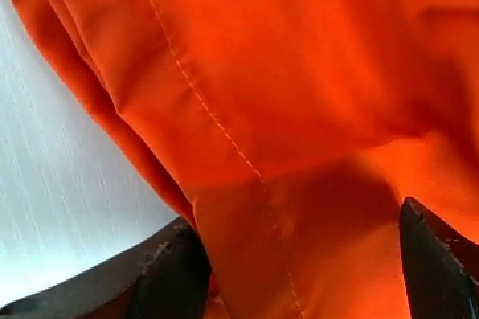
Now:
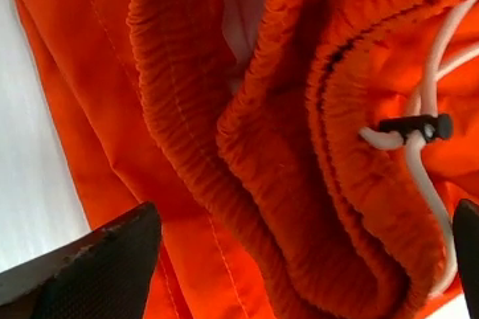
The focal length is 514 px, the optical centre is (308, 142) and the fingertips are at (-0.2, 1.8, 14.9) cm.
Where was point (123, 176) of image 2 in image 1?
[134, 122]
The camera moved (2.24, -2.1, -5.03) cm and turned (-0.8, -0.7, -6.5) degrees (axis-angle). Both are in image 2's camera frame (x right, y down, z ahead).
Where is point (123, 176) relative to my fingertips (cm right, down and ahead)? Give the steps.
In image 1: (134, 122)
Lens distortion: small
With the camera's turn undone = (134, 122) rotated by (0.8, 0.7, 6.5) degrees = (145, 96)
Disparity in y = 96 - 176 = -80 px
Pixels from centre = 96 - 142 = -46 px
Depth = (focal length × move down - pixels from centre × move ahead) / disparity = (514 × (-2.1) - (-46) × (-5.03)) / (-80) = (-1079.4 - 231.38) / (-80) = -1310.78 / (-80) = 16.4 cm
Right of the camera = (x - centre x) × depth / focal length = (123 - 308) × 16.4 / 514 = -5.9 cm
Down from the camera = (y - centre y) × depth / focal length = (176 - 142) × 16.4 / 514 = 1.1 cm
From the fingertips = (right, down, depth) - fingertips = (-5.9, 1.1, 16.4) - (-0.2, 1.8, 14.9) = (-5.7, -0.7, 1.5) cm
Would closing now pinch that exact spot? no
